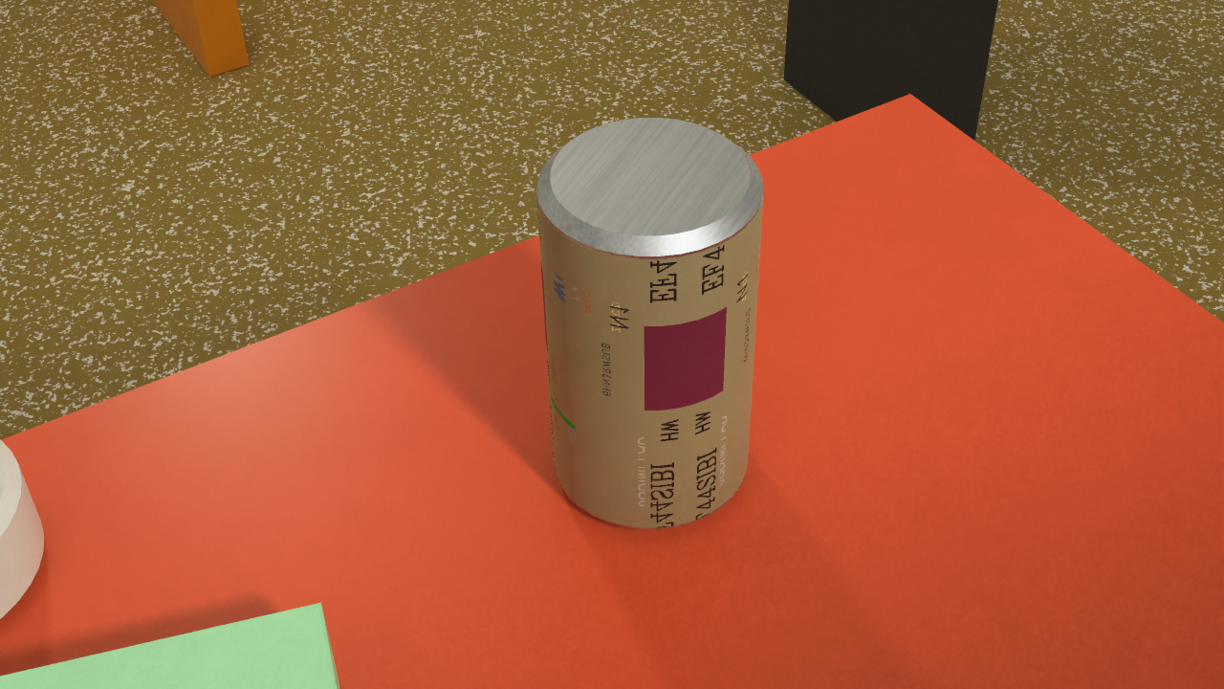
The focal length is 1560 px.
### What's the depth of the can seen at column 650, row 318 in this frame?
Around 44.6 cm

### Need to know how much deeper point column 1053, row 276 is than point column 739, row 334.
Around 13.7 cm

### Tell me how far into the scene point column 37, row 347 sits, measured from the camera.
Around 177.2 cm

